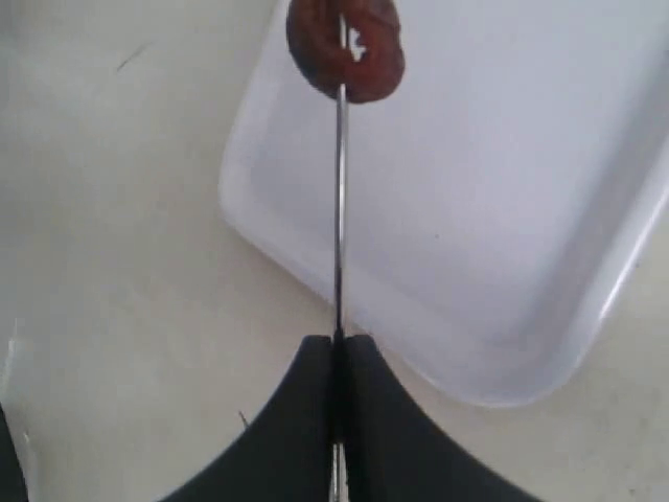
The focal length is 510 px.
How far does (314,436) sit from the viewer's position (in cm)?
7.7

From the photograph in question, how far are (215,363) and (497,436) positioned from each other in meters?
0.150

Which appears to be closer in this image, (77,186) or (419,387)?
(419,387)

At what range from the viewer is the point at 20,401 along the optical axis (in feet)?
1.472

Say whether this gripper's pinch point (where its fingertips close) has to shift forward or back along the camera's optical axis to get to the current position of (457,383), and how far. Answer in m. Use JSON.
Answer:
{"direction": "forward", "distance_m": 0.042}

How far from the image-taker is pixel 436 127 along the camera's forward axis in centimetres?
18.2

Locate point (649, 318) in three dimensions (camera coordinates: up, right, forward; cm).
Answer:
(-2.2, 7.9, 13.0)

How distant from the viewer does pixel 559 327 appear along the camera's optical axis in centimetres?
14.2

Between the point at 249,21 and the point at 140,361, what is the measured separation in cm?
20.6

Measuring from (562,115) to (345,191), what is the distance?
0.085 m

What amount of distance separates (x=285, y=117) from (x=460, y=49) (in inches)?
3.64

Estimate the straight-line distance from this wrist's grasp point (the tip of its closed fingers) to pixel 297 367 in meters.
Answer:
0.024

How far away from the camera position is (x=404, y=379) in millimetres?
175

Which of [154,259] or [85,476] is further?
[85,476]

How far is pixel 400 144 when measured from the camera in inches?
7.58

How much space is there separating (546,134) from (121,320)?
283 mm

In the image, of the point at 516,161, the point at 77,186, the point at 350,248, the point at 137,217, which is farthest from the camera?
the point at 77,186

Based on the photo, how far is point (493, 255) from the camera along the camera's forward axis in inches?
6.32

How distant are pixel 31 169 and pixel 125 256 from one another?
0.828ft

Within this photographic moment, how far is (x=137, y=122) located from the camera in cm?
36.1

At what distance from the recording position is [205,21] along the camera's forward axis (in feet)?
1.026

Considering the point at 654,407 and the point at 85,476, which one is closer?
the point at 654,407

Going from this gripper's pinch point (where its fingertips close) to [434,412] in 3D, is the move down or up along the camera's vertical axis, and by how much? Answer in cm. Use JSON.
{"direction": "down", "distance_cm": 2.5}

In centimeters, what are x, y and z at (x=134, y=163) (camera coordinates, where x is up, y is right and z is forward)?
(4.6, -13.6, 35.6)

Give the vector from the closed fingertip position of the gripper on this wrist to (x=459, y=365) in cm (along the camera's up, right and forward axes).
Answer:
(-0.9, 3.8, 4.3)

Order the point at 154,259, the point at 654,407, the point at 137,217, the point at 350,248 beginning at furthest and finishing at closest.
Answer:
the point at 137,217 → the point at 154,259 → the point at 350,248 → the point at 654,407

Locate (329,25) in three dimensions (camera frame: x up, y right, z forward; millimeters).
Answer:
(39, -1, 99)
